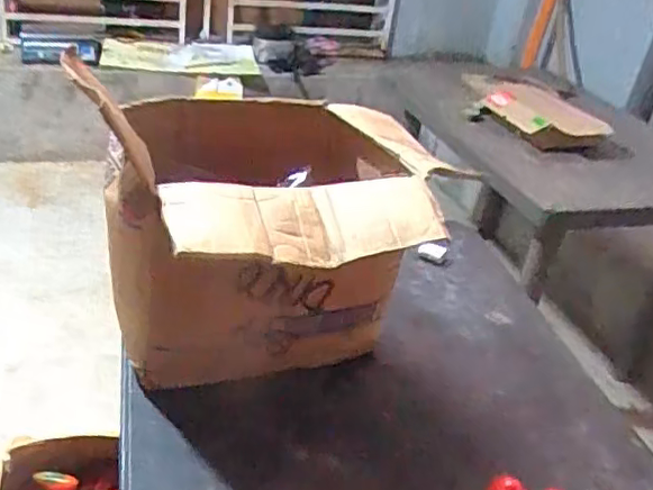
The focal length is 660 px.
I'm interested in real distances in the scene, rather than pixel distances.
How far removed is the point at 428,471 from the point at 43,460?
0.89 meters

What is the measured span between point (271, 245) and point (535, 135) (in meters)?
1.43

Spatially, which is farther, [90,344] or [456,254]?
[90,344]

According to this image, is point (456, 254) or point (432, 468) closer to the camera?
point (432, 468)

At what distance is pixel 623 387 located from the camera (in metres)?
2.19

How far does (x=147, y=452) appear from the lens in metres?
0.84

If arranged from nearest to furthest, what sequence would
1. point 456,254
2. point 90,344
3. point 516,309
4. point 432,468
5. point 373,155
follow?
point 432,468 → point 373,155 → point 516,309 → point 456,254 → point 90,344

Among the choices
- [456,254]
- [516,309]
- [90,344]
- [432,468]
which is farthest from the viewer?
[90,344]

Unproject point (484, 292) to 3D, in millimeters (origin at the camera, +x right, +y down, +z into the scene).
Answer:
(295, 91, 1278)

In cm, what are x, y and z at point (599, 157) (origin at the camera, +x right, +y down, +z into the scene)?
(74.9, -23.5, 194.5)

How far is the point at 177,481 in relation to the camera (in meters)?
0.80

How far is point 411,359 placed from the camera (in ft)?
3.43

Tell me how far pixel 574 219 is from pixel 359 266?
1.13 metres

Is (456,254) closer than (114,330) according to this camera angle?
Yes

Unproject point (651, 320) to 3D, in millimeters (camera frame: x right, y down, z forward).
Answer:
(981, 235, 2112)

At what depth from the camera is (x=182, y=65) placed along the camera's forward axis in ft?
9.17

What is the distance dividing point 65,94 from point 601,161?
6.568ft

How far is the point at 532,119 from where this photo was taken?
6.777ft

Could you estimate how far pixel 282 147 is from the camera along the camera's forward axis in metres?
1.09

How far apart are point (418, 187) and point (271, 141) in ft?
0.99

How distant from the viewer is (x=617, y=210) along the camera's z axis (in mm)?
1823

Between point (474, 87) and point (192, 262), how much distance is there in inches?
74.63

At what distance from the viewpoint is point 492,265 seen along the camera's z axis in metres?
1.35
